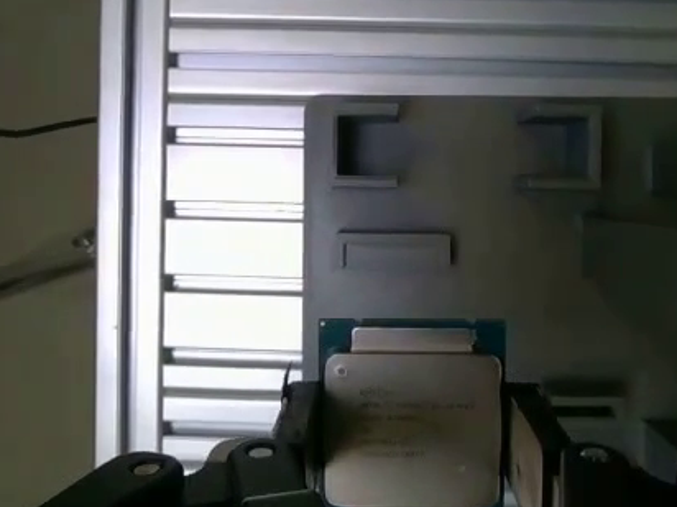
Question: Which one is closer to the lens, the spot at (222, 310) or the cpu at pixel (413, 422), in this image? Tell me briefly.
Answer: The cpu at pixel (413, 422), by the look of it.

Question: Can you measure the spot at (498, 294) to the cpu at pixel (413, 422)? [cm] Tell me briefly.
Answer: ~19 centimeters

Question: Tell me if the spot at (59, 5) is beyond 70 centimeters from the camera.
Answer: Yes.

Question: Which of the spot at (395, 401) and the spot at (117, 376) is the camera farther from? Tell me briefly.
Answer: That would be the spot at (117, 376).

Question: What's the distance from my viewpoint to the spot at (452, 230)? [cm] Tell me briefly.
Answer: The camera is 33 centimeters from the spot at (452, 230).

